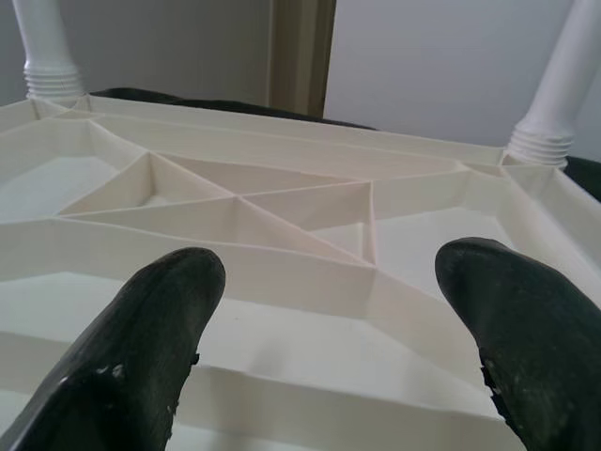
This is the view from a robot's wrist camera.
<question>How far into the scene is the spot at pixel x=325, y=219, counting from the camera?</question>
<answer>Around 252mm.</answer>
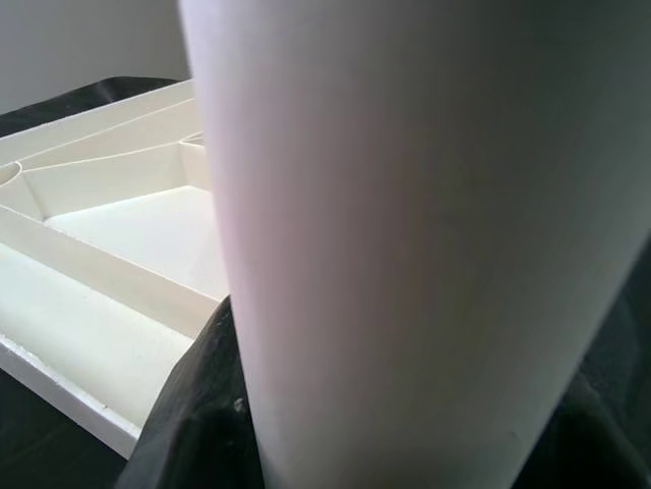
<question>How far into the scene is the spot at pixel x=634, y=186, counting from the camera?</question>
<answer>Around 54mm.</answer>
